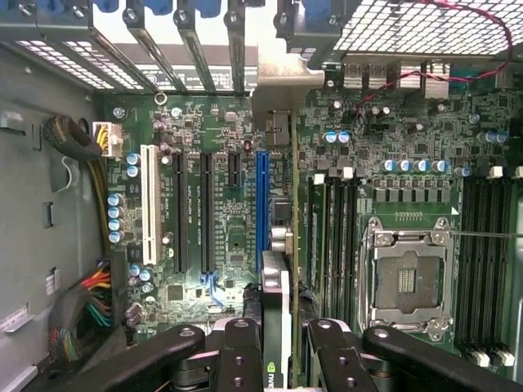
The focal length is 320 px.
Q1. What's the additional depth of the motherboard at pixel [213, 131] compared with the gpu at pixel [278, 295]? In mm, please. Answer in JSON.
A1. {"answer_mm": 112}

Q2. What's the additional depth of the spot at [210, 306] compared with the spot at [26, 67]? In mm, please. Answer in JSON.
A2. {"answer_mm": 89}

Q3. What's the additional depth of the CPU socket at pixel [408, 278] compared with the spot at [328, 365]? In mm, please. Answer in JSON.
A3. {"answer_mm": 173}

